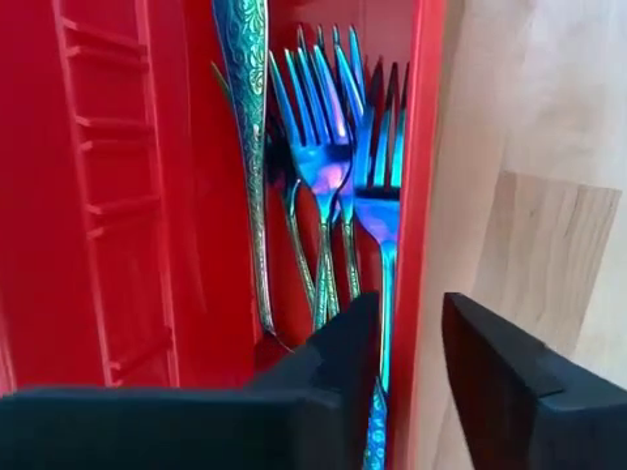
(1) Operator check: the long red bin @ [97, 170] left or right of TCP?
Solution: Left.
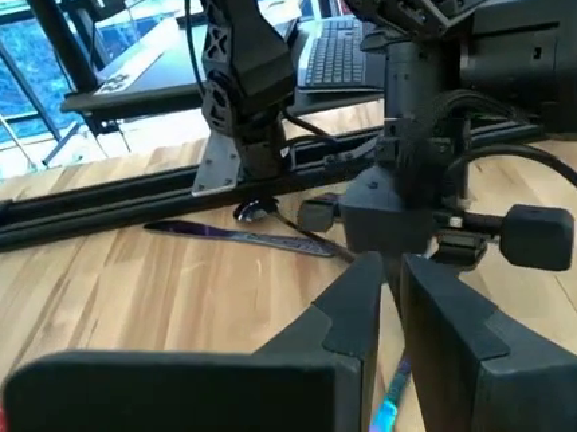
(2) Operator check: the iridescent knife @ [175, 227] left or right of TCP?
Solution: Left.
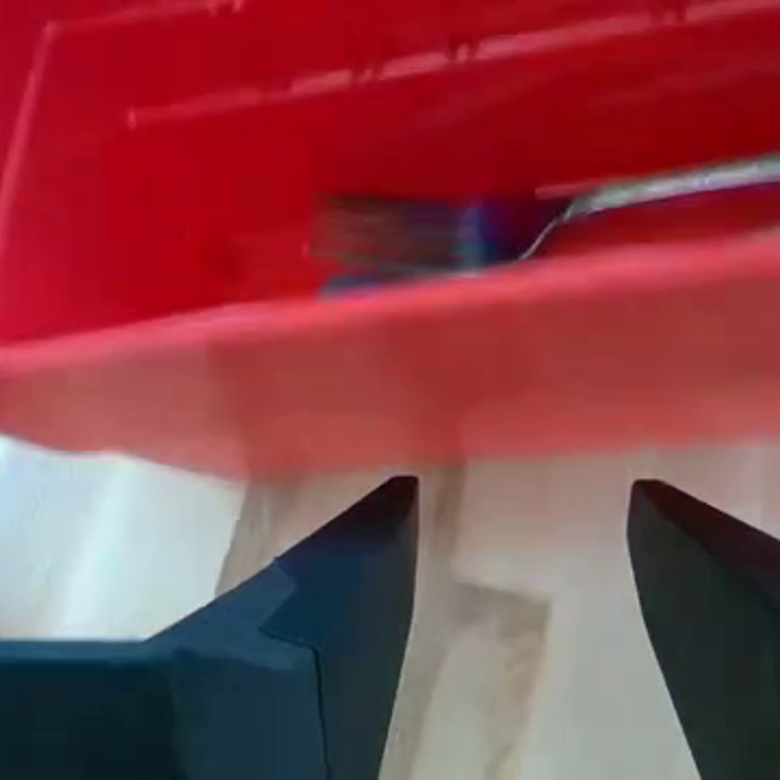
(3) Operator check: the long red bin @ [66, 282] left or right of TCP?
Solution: Left.
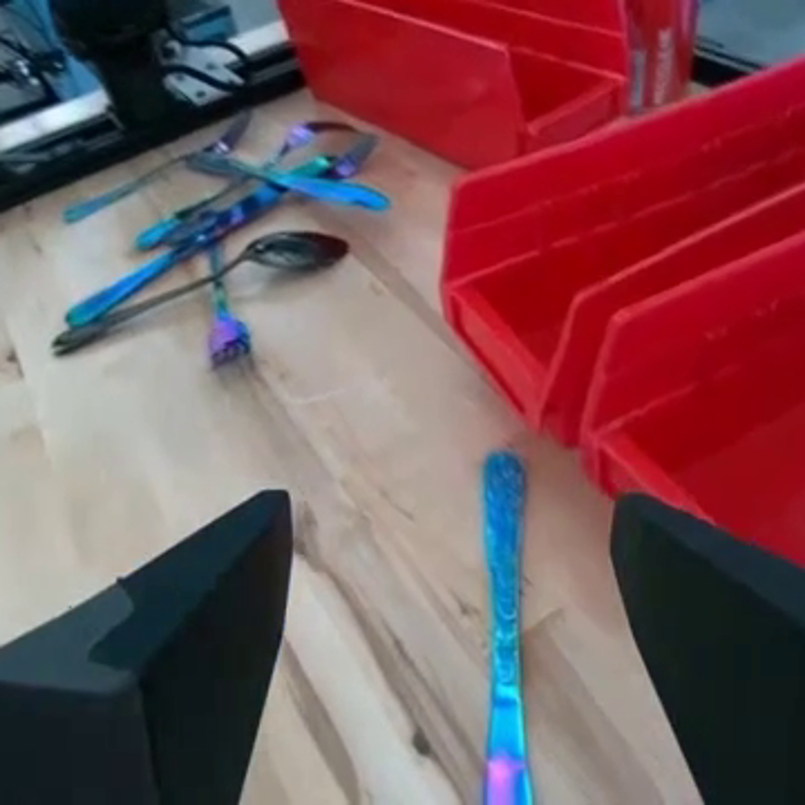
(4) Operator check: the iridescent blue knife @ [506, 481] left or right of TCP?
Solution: Right.
